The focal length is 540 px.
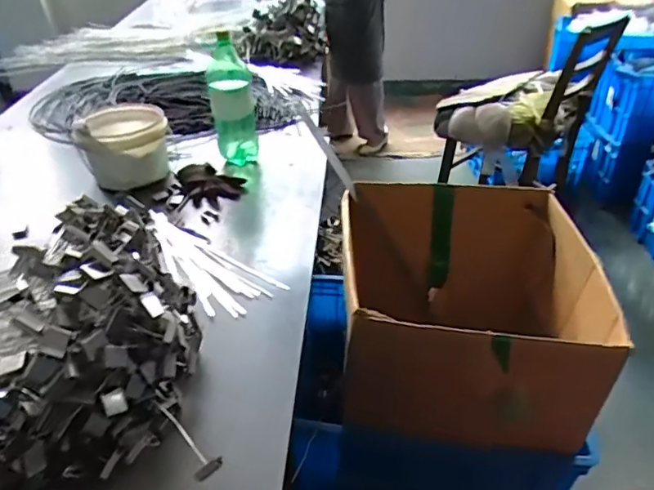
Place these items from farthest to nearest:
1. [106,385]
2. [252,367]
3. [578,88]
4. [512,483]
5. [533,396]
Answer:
[578,88] > [512,483] > [533,396] > [252,367] > [106,385]

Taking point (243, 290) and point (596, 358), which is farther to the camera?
point (243, 290)

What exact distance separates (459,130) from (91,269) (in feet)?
6.00

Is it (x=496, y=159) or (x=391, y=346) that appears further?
(x=496, y=159)

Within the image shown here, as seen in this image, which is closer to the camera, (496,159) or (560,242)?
(560,242)

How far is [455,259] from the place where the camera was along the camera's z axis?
1293 millimetres

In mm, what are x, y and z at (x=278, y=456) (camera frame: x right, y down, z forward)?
(-66, 287, 729)

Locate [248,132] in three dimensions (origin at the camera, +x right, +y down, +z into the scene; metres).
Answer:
(-0.208, -0.296, 1.417)

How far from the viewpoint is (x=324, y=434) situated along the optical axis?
1070 millimetres

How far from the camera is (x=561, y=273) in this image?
3.981ft

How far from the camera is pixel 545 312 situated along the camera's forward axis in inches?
48.90

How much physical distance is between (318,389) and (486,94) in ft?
4.57

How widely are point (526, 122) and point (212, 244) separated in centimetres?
155.6

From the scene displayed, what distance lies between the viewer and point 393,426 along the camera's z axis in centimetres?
106.0

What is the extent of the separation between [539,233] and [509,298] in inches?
6.60

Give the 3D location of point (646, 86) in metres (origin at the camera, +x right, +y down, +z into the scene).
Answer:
(1.446, -0.720, 2.434)

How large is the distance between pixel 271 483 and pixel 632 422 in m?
1.64

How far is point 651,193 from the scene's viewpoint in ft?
7.98

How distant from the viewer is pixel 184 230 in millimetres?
1191

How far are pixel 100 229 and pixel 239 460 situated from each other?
1.421 feet

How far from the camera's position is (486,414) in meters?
1.01

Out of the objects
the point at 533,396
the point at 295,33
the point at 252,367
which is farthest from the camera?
the point at 295,33

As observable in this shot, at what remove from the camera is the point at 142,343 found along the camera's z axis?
700 millimetres
